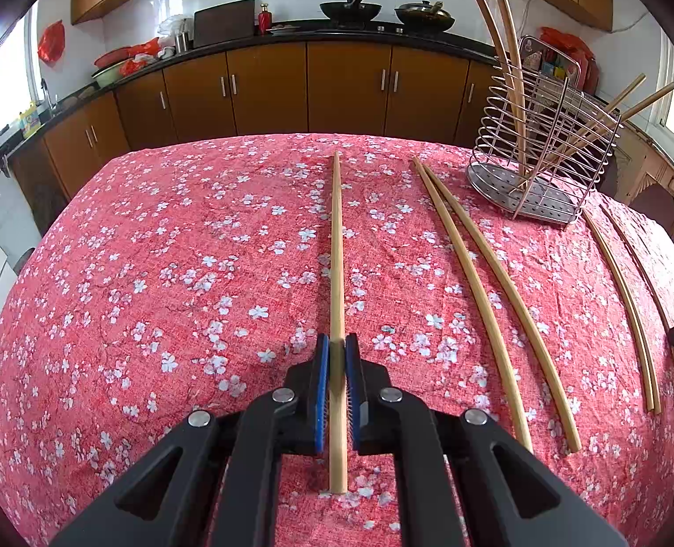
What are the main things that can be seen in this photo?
A black gripper, several long thin sticks, a wire basket, a floral tablecloth, and a kitchen counter with cabinets and pans are in view.
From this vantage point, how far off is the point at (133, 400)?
I'd say 100 millimetres.
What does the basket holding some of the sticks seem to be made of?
It seems to be made of shiny metal wire.
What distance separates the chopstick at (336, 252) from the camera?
I'd say 162 millimetres.
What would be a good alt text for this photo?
A robot gripper holds a chopstick-like stick over a flowery tablecloth in a kitchen, with more sticks and a wire holder nearby.
